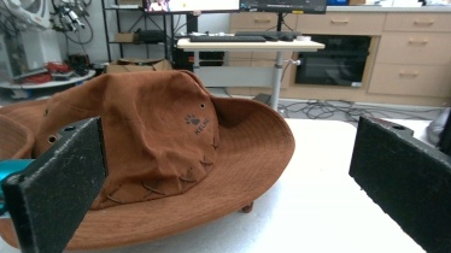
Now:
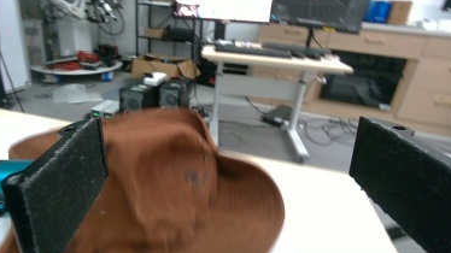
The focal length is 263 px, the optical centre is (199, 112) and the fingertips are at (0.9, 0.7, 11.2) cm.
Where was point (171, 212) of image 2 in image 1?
[179, 149]
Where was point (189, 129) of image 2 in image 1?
[184, 73]
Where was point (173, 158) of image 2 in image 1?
[171, 103]
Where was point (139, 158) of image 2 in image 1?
[139, 91]
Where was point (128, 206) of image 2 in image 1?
[134, 139]
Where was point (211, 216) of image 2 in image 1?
[218, 157]
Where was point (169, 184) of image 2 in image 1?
[171, 127]
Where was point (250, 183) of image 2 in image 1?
[252, 124]
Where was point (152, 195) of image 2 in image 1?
[156, 135]
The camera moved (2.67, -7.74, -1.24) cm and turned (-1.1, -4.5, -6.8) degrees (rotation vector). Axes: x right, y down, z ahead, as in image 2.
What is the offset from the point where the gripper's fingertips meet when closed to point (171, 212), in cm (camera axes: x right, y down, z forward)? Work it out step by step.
In image 1: (179, 149)
Lens distortion: small
Corrected for the turn = (179, 149) rotated by (1.1, 4.5, 6.8) degrees = (196, 142)
Shift in y = 142 - 212 = -70 px
Pixels from centre = 142 - 112 = 30 px
Depth = (focal length * move down - pixels from centre * move ahead) / shift = (263 * (-7.74) - 30 * (-1.24)) / (-70) = (-2035.62 - (-37.2)) / (-70) = -1998.42 / (-70) = 28.5 cm
Right of the camera = (x - centre x) * depth / focal length = (171 - 199) * 28.5 / 263 = -3.0 cm
Down from the camera = (y - centre y) * depth / focal length = (212 - 112) * 28.5 / 263 = 10.8 cm
From the fingertips = (right, down, depth) - fingertips = (-3.0, 10.8, 28.5) - (0.9, 0.7, 11.2) = (-3.9, 10.1, 17.3) cm
Would closing now pinch that exact spot? no
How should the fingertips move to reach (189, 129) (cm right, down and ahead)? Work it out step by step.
In image 1: (184, 73)
Lens distortion: small
Corrected for the turn = (184, 73) rotated by (1.1, 4.5, 6.8) degrees = (210, 68)
Shift in y = 68 - 129 = -61 px
Pixels from centre = 68 - 112 = -44 px
Depth = (focal length * move down - pixels from centre * move ahead) / shift = (263 * (-7.74) - (-44) * (-1.24)) / (-61) = (-2035.62 - 54.56) / (-61) = -2090.18 / (-61) = 34.3 cm
Right of the camera = (x - centre x) * depth / focal length = (189 - 199) * 34.3 / 263 = -1.3 cm
Down from the camera = (y - centre y) * depth / focal length = (129 - 112) * 34.3 / 263 = 2.2 cm
From the fingertips = (right, down, depth) - fingertips = (-1.3, 2.2, 34.3) - (0.9, 0.7, 11.2) = (-2.2, 1.5, 23.1) cm
Would closing now pinch that exact spot? no
